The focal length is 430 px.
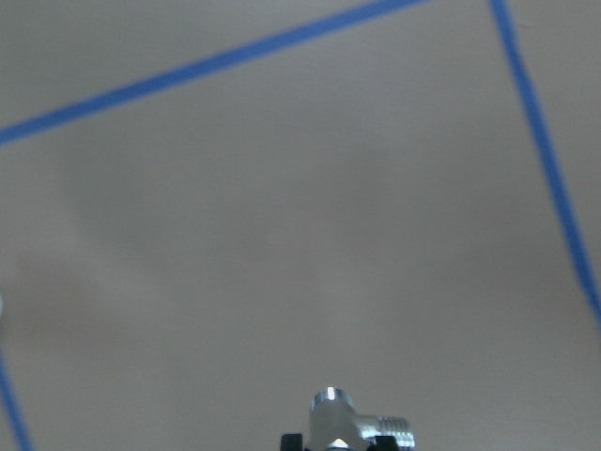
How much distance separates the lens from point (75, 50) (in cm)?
29.0

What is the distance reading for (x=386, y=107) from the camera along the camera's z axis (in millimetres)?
281

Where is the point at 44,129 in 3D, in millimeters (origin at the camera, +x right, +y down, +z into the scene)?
(-174, -64, 293)

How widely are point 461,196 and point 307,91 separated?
0.398ft

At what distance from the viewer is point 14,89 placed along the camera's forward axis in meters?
0.293

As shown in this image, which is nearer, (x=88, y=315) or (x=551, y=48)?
(x=551, y=48)

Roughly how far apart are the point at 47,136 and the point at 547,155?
0.331 m

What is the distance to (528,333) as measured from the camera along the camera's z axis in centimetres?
28.3

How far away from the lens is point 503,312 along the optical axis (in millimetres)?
283

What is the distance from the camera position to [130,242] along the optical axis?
0.294 m

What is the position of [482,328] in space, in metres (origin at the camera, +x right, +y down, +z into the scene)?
(0.119, 0.068, 0.284)

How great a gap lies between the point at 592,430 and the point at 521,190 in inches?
6.53

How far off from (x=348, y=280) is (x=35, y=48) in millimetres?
263

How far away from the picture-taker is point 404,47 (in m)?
0.279

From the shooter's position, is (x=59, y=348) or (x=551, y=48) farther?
(x=59, y=348)

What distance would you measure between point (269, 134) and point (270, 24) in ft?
0.234

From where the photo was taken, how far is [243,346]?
0.963 ft

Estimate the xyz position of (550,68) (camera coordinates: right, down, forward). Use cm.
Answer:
(15.9, -9.9, 27.4)

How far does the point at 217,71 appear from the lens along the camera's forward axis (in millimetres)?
286

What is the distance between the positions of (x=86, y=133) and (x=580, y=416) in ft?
1.242
